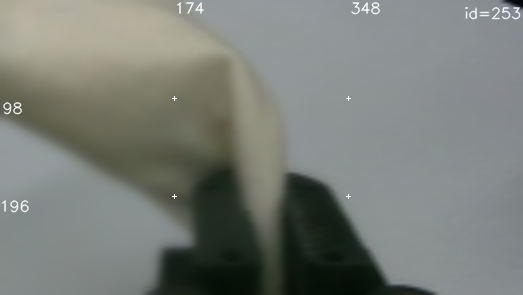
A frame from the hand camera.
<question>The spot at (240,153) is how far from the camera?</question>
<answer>4.1 in</answer>
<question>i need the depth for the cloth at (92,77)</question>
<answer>4.0 in</answer>
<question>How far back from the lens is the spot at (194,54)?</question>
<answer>4.0 in</answer>
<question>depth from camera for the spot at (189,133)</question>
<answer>4.4 in</answer>
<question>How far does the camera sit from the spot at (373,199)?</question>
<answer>12.9 in</answer>
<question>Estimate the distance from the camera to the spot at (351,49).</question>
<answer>17.8 in</answer>
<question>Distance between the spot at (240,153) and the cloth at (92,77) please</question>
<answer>1.2 in</answer>
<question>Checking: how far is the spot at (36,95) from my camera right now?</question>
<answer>4.0 in</answer>
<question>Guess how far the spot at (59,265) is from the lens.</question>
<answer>10.5 in</answer>
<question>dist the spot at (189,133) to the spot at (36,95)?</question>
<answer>1.2 in</answer>
